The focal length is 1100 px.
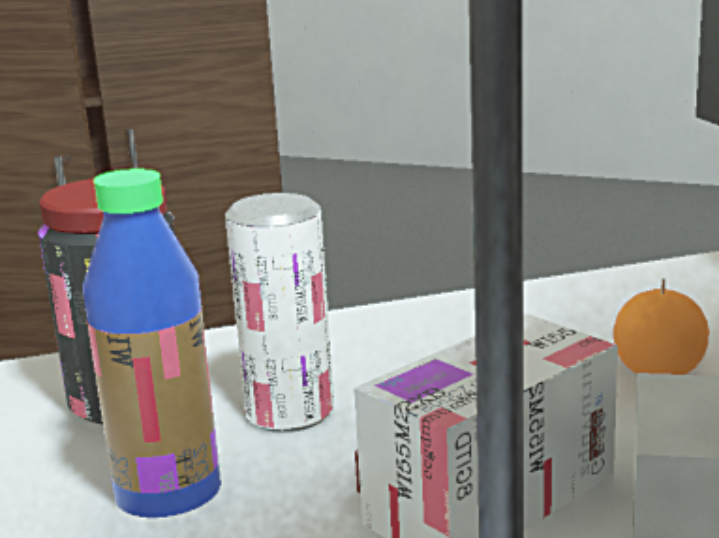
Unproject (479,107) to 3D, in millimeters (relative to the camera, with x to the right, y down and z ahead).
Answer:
(31, -41, 279)

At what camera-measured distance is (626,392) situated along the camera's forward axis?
26.77 inches

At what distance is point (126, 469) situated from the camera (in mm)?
580

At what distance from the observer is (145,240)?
547mm

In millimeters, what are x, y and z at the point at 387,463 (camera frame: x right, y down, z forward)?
(14, 94, 532)

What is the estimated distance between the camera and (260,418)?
26.01 inches

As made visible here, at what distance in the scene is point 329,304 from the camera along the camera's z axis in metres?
2.573

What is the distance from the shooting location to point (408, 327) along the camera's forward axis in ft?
2.621

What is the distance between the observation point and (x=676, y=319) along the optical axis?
664mm

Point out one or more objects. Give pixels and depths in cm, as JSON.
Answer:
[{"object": "can", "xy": [280, 310], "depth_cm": 63.1}, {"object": "bottle", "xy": [149, 355], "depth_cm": 55.4}, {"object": "box", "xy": [440, 439], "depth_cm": 49.5}]

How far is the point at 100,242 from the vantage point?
1.812 ft
